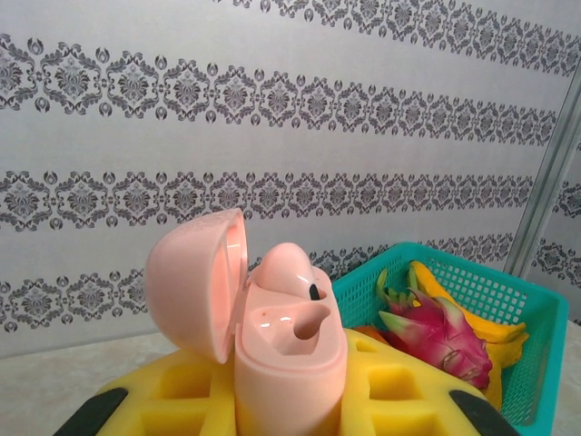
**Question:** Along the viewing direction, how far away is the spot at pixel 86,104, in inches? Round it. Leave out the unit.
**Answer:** 15

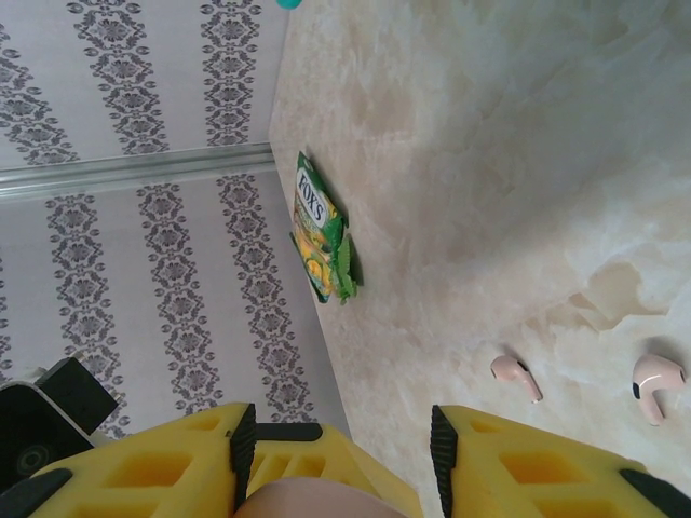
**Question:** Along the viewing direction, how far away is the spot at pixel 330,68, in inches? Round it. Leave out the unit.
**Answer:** 17

